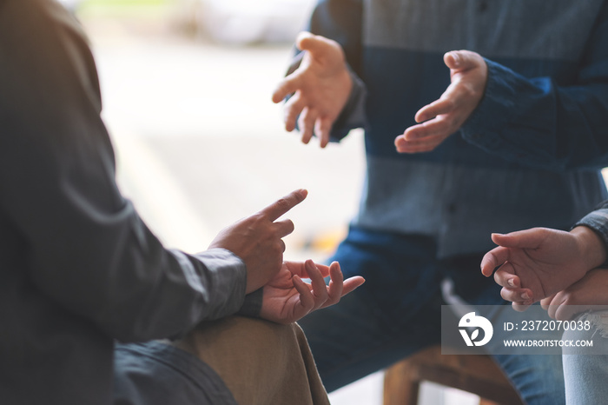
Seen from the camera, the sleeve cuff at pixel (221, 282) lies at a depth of 1.49 m.
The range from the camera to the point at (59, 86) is 1.29 m.
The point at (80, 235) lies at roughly 1.30 m from the camera.
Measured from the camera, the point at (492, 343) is 1.98 m away.
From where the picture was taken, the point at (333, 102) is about 2.05 m away.
